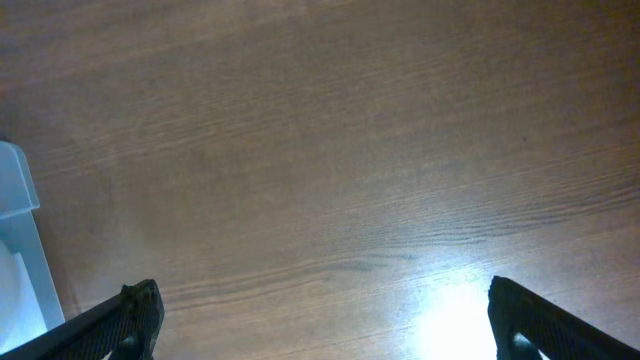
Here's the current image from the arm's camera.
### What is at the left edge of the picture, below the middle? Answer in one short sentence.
It is part of a pale blue plastic container with something white in it.

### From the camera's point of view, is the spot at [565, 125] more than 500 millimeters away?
no

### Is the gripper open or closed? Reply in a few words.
It is open.

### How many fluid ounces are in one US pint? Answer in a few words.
16 fluid ounces

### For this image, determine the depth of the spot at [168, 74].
about 332 millimeters

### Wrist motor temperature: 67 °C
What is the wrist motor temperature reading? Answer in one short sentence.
The wrist motor temperature is 67 °C.

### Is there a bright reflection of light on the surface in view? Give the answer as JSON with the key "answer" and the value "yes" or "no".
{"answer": "yes"}

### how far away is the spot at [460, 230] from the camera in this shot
about 342 millimeters

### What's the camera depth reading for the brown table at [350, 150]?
about 337 millimeters

